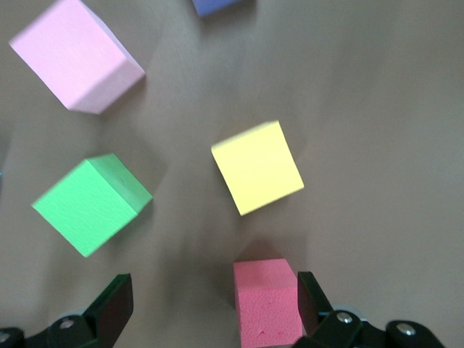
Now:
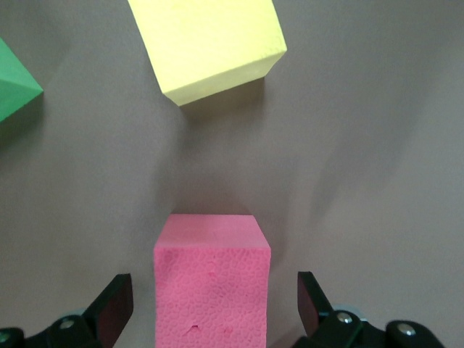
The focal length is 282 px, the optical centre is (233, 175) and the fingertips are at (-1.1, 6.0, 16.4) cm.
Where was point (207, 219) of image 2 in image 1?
[258, 265]
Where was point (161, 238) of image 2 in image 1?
[239, 285]
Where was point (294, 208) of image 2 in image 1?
[309, 250]
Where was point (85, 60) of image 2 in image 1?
[177, 177]
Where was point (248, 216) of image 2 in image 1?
[282, 260]
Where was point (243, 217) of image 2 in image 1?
[280, 261]
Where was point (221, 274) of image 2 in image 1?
[276, 303]
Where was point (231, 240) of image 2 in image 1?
[278, 281]
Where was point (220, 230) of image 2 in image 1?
[269, 274]
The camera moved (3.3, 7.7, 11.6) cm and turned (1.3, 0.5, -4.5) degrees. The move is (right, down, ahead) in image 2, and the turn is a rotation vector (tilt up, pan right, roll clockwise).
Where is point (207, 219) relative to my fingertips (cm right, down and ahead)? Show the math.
In image 1: (258, 265)
Lens distortion: small
Corrected for the turn = (258, 265) rotated by (-1.3, -0.5, 4.5) degrees = (248, 274)
Disparity in y = 274 - 219 = 55 px
Pixels from centre = 274 - 175 = 99 px
Depth = (focal length * move down - pixels from centre * move ahead) / disparity = (282 * 7.7 - 99 * 11.6) / 55 = (2171.4 - 1148.4) / 55 = 1023 / 55 = 18.6 cm
Right of the camera = (x - centre x) * depth / focal length = (207 - 233) * 18.6 / 282 = -1.7 cm
Down from the camera = (y - centre y) * depth / focal length = (219 - 175) * 18.6 / 282 = 2.9 cm
Offset = (right, down, depth) - fingertips = (-1.7, 2.9, 18.6) - (-1.1, 6.0, 16.4) = (-0.6, -3.1, 2.2) cm
Is that point where the fingertips would close? no
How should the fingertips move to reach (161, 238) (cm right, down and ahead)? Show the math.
In image 1: (239, 285)
Lens distortion: small
Corrected for the turn = (239, 285) rotated by (-1.3, -0.5, 4.5) degrees = (228, 292)
Disparity in x = 228 - 161 = 67 px
Pixels from centre = 228 - 233 = -5 px
Depth = (focal length * move right - pixels from centre * move ahead) / disparity = (282 * 3.3 - (-5) * 11.6) / 67 = (930.6 - (-58)) / 67 = 988.6 / 67 = 14.8 cm
Right of the camera = (x - centre x) * depth / focal length = (161 - 233) * 14.8 / 282 = -3.8 cm
Down from the camera = (y - centre y) * depth / focal length = (238 - 175) * 14.8 / 282 = 3.3 cm
Offset = (right, down, depth) - fingertips = (-3.8, 3.3, 14.8) - (-1.1, 6.0, 16.4) = (-2.7, -2.7, -1.6) cm
Is that point where the fingertips would close? no
